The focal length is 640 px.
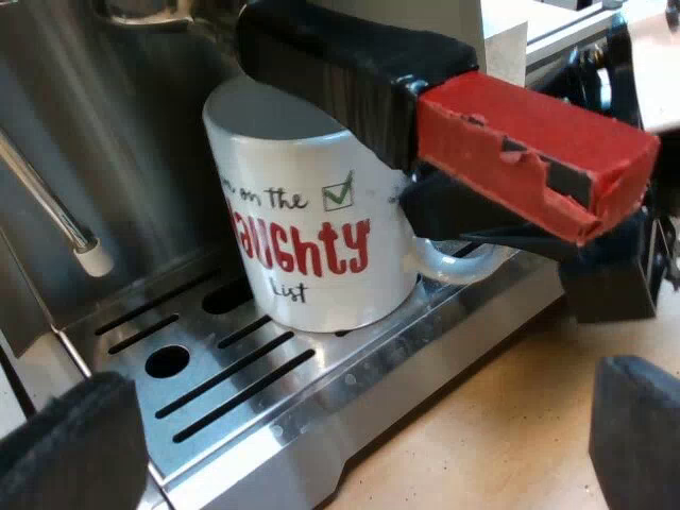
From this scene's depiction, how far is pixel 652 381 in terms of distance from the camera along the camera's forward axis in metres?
0.101

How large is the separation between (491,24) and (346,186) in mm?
287

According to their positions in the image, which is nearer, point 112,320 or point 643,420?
point 643,420

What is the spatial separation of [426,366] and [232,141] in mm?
130

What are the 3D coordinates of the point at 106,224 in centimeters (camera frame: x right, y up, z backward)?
(-10.9, 2.1, -29.3)

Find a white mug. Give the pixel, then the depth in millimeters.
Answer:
(308,235), 252 millimeters

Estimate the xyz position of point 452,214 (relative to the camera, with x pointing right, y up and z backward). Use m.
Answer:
(0.038, 0.021, -0.238)

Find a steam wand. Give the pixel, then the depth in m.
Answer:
[64,218], 0.276 m

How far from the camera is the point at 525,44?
482 millimetres

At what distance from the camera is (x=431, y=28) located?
36.8 centimetres

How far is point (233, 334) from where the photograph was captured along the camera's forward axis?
0.955 ft

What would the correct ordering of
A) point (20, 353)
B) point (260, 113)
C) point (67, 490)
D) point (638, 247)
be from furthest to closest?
point (20, 353) → point (260, 113) → point (638, 247) → point (67, 490)

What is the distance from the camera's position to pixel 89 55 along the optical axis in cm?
25.4

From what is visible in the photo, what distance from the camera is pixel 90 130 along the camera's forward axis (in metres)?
0.269

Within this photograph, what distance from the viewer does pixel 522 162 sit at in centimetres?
12.1

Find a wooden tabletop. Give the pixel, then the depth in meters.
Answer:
[489, 425], 0.304 meters

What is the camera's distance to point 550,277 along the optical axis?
1.069ft

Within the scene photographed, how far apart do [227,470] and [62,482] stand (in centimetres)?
15.4

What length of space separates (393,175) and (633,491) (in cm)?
16.3
